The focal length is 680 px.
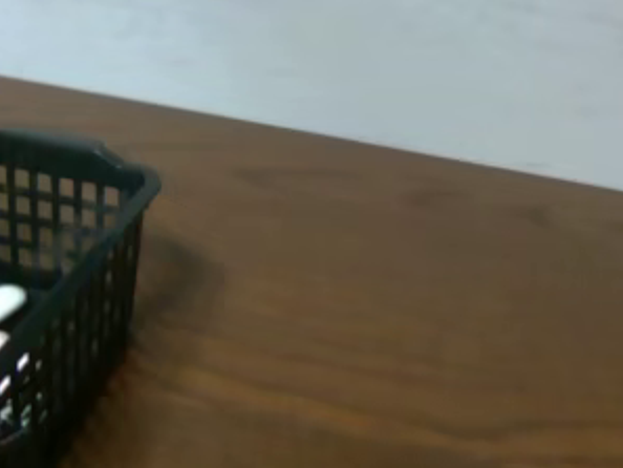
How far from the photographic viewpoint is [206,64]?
601 millimetres

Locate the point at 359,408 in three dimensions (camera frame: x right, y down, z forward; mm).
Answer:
(25, 87, 339)

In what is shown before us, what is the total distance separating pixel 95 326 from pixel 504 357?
222 millimetres

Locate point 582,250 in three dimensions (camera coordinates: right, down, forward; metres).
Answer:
(0.204, 0.013, 0.500)

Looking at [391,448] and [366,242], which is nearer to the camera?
[391,448]

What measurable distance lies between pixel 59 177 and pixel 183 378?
11.9 centimetres

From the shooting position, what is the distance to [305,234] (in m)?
0.48

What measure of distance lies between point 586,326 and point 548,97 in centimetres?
22.7

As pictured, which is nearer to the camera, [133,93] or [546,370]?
[546,370]

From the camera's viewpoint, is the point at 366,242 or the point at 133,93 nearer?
the point at 366,242

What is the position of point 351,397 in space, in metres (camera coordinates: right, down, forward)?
(0.021, 0.083, 0.344)

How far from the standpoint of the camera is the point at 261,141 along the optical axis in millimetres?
595

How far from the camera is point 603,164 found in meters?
0.59

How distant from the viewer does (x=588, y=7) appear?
522 mm

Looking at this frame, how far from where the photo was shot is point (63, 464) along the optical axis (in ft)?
0.96

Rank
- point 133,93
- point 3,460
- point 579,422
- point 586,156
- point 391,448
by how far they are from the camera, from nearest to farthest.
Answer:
point 3,460
point 391,448
point 579,422
point 586,156
point 133,93

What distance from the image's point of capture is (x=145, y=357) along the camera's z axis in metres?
0.35

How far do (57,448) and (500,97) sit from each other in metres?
0.44

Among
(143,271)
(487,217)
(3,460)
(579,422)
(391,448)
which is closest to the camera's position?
(3,460)

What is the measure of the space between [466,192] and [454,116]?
0.07 meters

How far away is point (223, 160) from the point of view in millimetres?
558

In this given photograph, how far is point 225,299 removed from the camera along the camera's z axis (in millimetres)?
404

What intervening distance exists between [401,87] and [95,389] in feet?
1.21
